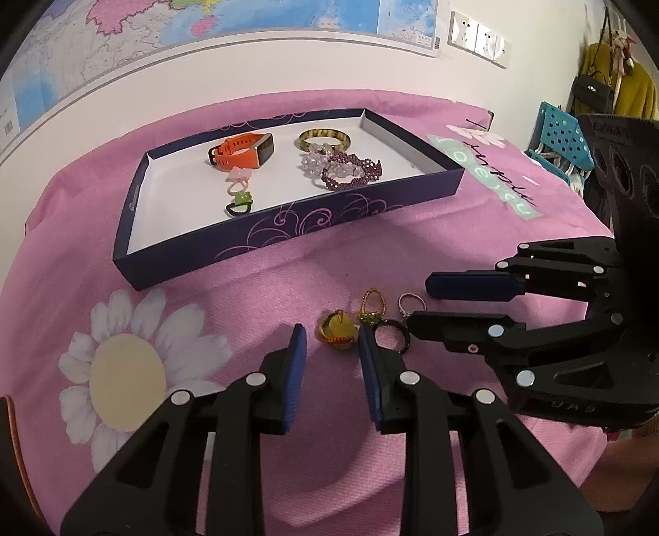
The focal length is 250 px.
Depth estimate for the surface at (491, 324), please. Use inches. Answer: Approximately 3.7 in
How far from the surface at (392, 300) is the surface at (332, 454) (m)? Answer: Approximately 0.093 m
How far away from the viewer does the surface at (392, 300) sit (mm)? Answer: Approximately 148 mm
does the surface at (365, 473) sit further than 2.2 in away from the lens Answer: Yes
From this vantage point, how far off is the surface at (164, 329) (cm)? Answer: Approximately 12.3 cm
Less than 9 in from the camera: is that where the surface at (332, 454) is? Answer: Yes
